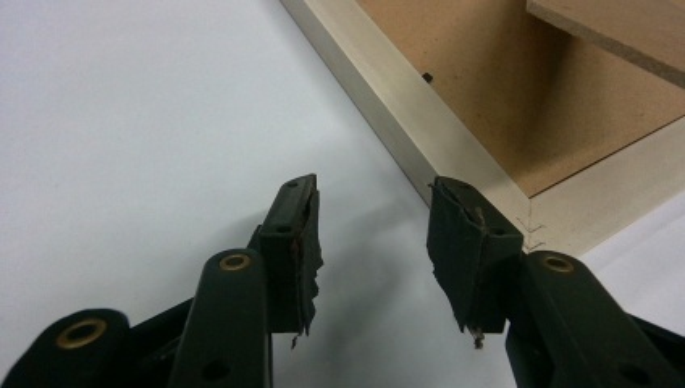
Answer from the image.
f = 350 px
(1) Is the distance from the camera to the spot at x=466, y=367 smaller than the distance from the camera to the spot at x=506, y=41?
A: Yes B: No
Solution: A: Yes
(2) hey which is further back, the spot at x=286, y=122 or the spot at x=235, y=340
A: the spot at x=286, y=122 B: the spot at x=235, y=340
Solution: A: the spot at x=286, y=122
(3) Checking: how far is the spot at x=344, y=299 from my camera right now?
A: 11.7 cm B: 5.9 cm C: 8.3 cm D: 16.4 cm
Solution: A: 11.7 cm
